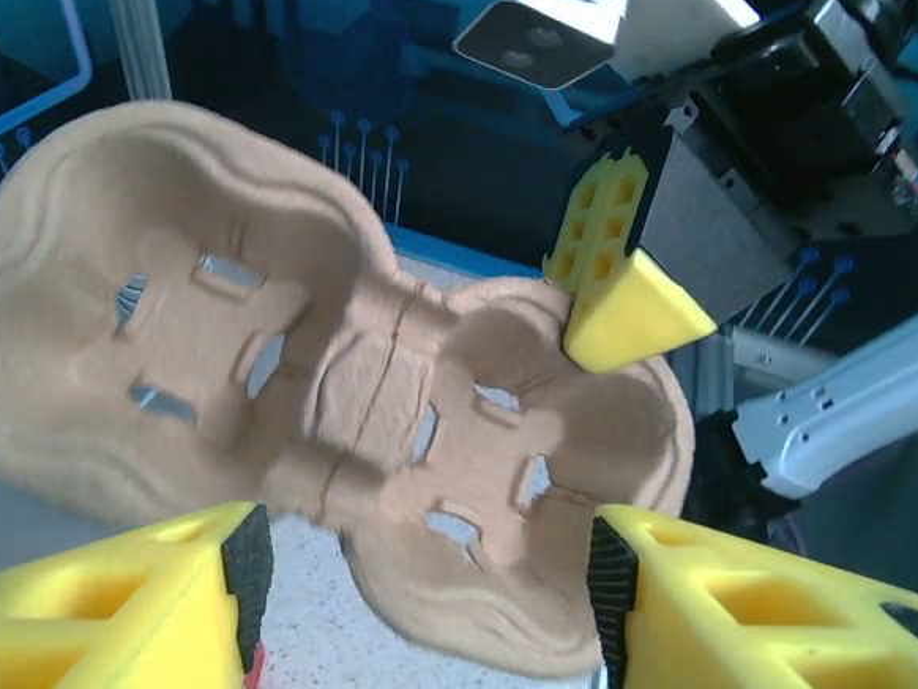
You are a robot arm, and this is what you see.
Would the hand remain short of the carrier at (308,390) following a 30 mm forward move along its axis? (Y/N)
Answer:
Y
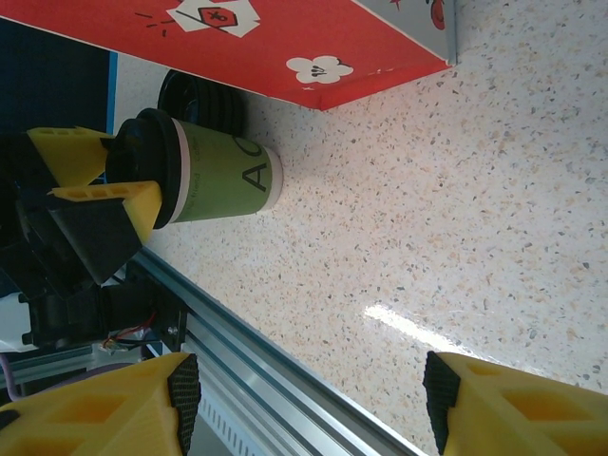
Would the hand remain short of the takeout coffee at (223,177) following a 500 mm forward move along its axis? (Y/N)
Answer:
N
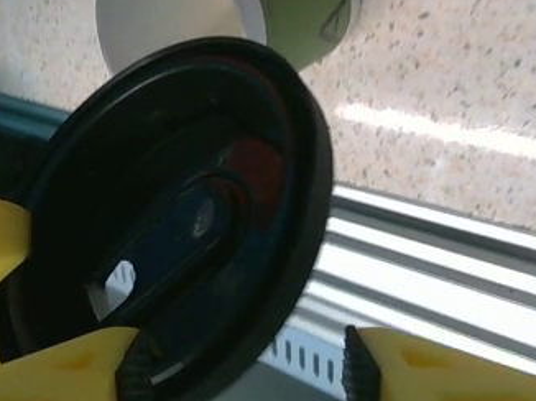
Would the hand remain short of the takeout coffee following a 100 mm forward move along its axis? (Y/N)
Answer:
Y
